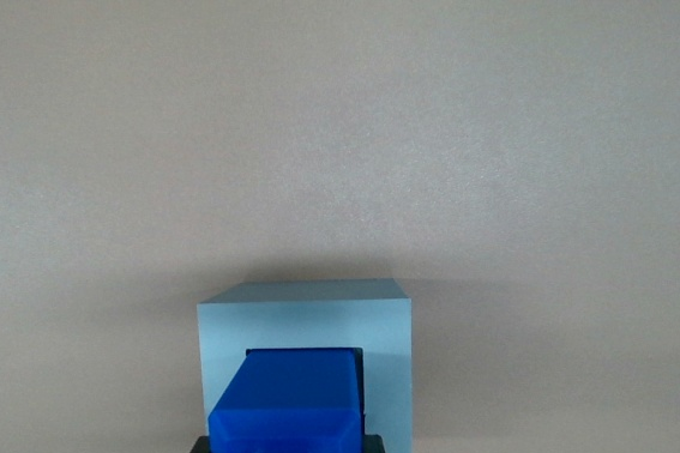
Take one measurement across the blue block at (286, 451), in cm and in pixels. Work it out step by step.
Actual size ~ 4.5 cm
Endpoints: (211, 451), (360, 451)
Size in the image = 360 - 211 = 149 px
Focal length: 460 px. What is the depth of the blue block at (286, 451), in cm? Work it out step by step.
Depth = focal length * actual size / size in the image = 460 * 4.5 / 149 = 13.9 cm
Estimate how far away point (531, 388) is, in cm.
27.1
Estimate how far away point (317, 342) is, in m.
0.20
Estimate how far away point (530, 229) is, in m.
0.26
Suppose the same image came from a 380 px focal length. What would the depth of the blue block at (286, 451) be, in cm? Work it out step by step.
Depth = focal length * actual size / size in the image = 380 * 4.5 / 149 = 11.5 cm
